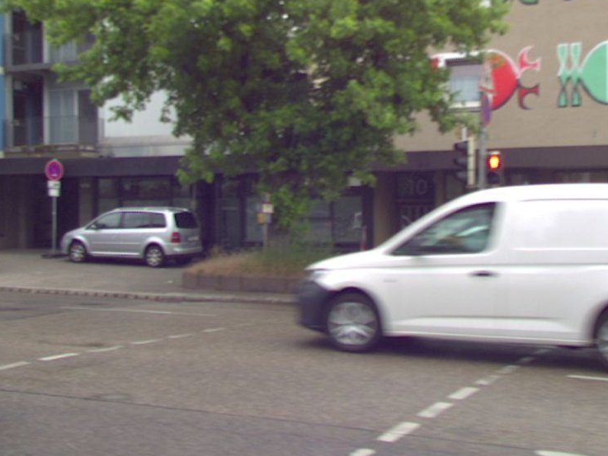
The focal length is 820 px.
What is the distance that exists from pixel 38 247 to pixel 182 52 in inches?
695

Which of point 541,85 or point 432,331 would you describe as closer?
point 432,331

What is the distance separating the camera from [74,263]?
79.9 feet

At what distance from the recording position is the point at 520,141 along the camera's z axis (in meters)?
22.7

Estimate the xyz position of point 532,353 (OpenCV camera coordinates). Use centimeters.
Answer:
(236, 126, 852)

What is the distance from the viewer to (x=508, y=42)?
2277 centimetres

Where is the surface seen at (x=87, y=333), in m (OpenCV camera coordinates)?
(-2.73, 1.29, 10.34)

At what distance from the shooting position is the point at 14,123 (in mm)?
28665

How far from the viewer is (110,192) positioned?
92.7ft

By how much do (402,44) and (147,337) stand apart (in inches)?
337

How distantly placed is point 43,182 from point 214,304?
1737 cm

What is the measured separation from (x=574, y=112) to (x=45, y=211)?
19977 mm

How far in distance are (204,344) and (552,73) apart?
1615 cm

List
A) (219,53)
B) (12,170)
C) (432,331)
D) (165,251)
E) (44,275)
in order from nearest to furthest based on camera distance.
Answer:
(432,331), (219,53), (44,275), (165,251), (12,170)

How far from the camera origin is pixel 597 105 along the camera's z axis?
2185cm

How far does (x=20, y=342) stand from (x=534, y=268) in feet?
18.7

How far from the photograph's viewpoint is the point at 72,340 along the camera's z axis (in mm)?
9638

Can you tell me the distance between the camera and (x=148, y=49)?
17.4 meters

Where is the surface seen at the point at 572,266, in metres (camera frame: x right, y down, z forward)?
(2.53, 0.36, 7.80)

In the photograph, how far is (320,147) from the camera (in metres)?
16.9

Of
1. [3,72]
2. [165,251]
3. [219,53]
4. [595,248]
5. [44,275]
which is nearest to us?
[595,248]

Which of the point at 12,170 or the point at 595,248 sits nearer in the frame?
the point at 595,248

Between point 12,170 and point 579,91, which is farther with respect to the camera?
point 12,170
